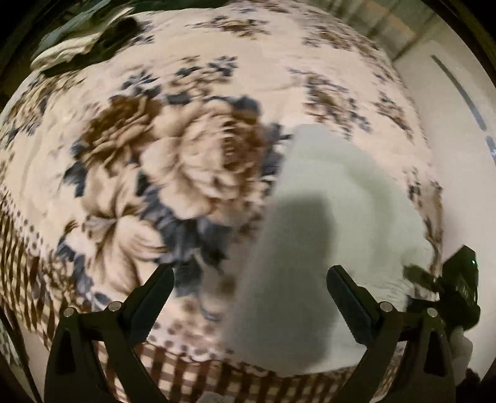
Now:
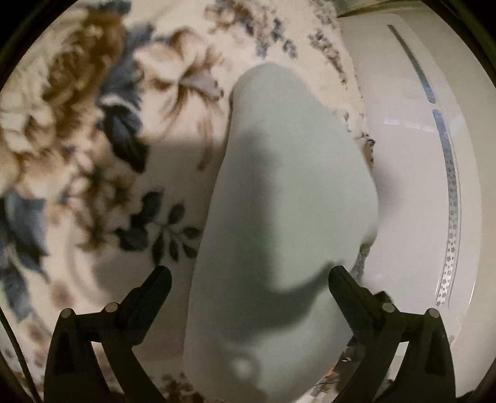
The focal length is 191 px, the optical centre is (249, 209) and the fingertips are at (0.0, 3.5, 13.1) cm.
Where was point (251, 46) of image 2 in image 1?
[337, 130]
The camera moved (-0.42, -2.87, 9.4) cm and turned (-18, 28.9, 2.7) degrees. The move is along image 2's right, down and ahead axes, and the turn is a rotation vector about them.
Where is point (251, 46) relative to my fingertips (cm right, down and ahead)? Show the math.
Match in image 1: (337, 130)
Lens distortion: too large to triangulate
Depth by eye ≈ 16.3 cm
Right of the camera ≈ 0.2 cm
Down from the camera ≈ -19.4 cm
Offset = (right, down, depth) - fingertips = (0.2, -19.4, 16.3) - (0.0, 3.5, 13.1) = (0.2, -22.9, 3.2) cm
Between the fingers? no
